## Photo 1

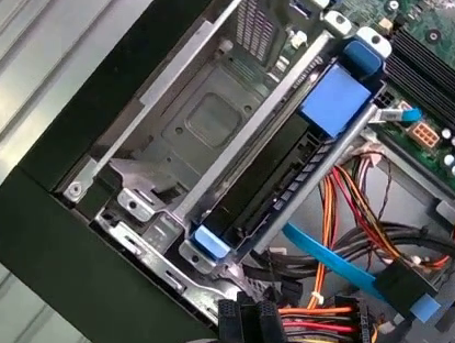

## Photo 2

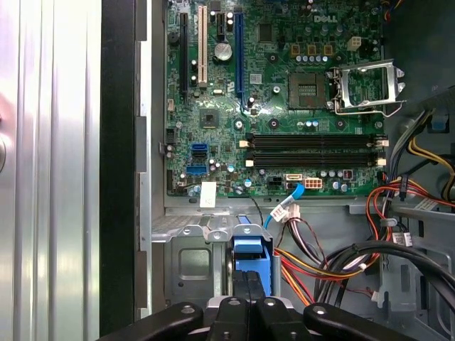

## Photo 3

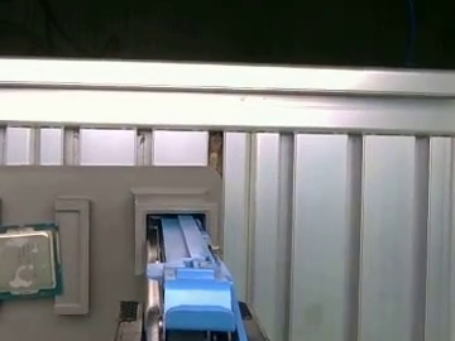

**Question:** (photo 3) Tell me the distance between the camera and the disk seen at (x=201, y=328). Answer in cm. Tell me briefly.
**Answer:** The camera is 12.9 centimetres from the disk seen at (x=201, y=328).

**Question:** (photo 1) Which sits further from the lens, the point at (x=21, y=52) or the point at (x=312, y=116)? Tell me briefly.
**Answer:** Farther: the point at (x=21, y=52)

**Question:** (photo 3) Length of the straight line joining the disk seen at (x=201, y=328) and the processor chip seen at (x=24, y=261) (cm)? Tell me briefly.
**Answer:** Somewhere around 15.1 centimetres.

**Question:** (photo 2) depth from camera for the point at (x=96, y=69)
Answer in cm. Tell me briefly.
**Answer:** 33.4 centimetres from the camera.

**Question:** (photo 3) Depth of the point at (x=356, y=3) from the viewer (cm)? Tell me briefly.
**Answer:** Maybe 117.0 centimetres.

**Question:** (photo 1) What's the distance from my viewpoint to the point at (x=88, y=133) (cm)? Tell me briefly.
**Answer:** It's about 17.8 centimetres away.

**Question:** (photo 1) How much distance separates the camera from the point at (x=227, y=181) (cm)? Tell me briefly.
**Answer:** It's roughly 20.4 centimetres from the lens.

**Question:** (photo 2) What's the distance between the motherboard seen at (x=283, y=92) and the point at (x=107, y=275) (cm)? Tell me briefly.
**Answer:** Somewhere around 25.9 centimetres.

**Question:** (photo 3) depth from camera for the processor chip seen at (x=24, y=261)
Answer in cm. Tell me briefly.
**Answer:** Maybe 24.6 centimetres.

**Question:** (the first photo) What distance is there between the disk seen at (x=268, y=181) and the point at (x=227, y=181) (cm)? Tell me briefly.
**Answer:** Best guess: 1.9 centimetres.

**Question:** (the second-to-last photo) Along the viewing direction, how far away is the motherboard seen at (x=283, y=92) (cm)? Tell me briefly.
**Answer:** I'd estimate 32.1 centimetres.

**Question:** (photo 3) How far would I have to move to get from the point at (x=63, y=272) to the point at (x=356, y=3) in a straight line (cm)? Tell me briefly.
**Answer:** 108.5 centimetres or so.

